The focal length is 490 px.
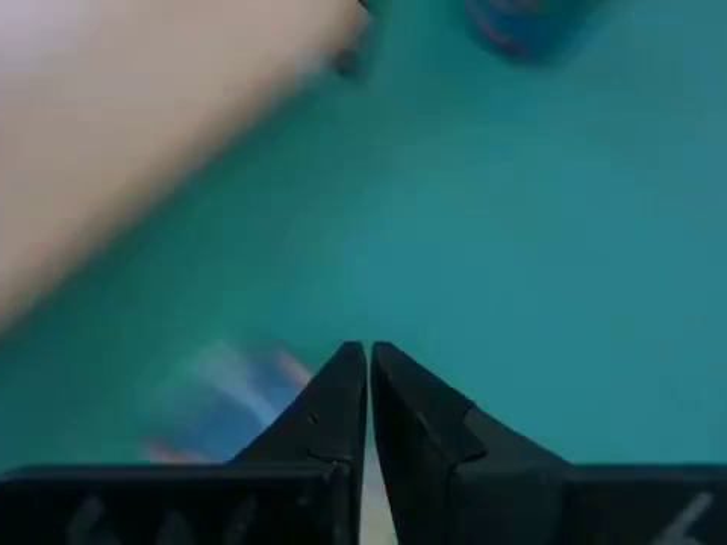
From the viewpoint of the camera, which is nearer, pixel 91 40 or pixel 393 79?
pixel 91 40

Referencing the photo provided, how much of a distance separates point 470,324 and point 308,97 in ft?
0.445

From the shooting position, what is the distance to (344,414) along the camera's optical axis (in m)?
0.071

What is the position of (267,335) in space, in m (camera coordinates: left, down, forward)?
(0.045, 0.029, 0.224)

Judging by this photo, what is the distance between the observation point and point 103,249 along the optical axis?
216mm

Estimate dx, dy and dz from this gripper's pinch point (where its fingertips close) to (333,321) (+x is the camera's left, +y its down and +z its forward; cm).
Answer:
(1.5, 0.3, 12.0)

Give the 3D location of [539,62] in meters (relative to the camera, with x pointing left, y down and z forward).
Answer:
(-0.090, -0.108, 0.261)

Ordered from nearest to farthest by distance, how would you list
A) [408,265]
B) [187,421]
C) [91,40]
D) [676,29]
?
[91,40] → [187,421] → [408,265] → [676,29]

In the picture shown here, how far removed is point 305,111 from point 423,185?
6.8 centimetres

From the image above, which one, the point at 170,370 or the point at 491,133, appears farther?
the point at 491,133

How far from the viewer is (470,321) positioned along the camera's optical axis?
0.238 metres

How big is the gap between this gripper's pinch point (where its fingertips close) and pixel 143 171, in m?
0.128

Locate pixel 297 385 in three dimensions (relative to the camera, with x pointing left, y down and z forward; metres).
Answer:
(0.030, 0.052, 0.223)

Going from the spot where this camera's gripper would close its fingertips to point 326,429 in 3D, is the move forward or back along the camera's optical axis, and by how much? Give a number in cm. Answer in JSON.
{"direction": "back", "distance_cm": 4.4}

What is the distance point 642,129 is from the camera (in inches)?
10.42

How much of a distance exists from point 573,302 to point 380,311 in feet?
0.312

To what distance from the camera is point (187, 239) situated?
0.224 meters

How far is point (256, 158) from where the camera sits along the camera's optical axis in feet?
0.765

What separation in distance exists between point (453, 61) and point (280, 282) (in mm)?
143

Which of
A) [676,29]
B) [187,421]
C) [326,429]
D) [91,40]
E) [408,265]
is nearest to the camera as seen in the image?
[326,429]

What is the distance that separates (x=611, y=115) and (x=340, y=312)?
0.570 ft

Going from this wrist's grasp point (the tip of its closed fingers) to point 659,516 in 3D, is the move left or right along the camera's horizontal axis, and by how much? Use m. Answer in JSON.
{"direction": "right", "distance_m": 0.021}

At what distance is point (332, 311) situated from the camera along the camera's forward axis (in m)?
0.230

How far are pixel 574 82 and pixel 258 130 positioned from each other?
16.5 cm

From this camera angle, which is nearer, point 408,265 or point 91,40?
point 91,40

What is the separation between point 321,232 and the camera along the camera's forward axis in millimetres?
234

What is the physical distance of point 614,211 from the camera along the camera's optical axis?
0.257 metres
